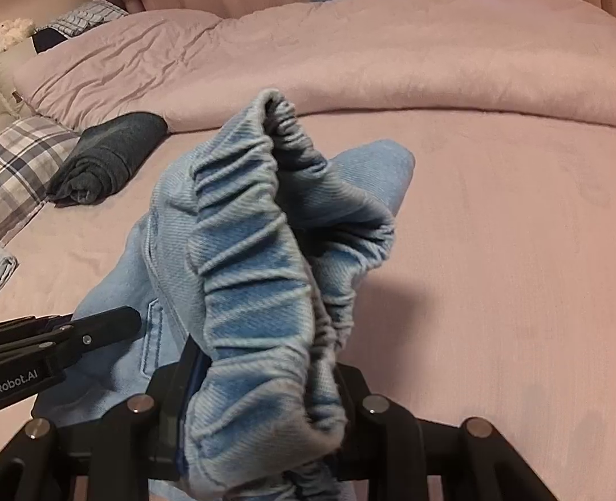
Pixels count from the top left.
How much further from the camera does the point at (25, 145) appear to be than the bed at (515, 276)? 34.5 centimetres
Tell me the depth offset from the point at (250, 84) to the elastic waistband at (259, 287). -44.6 centimetres
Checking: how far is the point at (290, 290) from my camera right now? 7.9 centimetres
